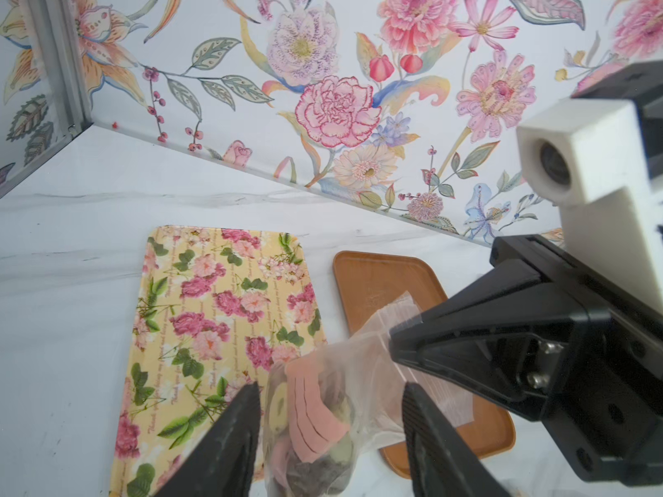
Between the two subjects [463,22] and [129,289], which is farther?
[463,22]

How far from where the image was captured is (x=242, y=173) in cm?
54.6

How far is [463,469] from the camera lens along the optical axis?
0.203 ft

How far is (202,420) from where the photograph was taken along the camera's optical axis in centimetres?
27.2

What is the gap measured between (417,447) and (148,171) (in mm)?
524

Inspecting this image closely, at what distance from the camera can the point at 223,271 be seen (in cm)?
38.4

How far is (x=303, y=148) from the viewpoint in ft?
1.878

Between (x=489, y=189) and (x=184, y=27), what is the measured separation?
0.679 meters

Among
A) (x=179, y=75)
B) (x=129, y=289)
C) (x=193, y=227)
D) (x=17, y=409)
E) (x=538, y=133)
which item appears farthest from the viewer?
(x=179, y=75)

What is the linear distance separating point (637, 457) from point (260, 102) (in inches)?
22.54

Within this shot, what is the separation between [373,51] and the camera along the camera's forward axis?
1.518 ft

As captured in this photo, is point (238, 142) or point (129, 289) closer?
point (129, 289)

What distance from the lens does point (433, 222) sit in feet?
2.373

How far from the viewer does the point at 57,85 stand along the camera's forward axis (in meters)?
0.449

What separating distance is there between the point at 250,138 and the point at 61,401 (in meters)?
0.456

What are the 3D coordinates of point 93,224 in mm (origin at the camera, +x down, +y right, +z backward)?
(-29, -308, -360)

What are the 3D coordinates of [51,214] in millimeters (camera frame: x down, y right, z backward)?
(-40, -350, -349)
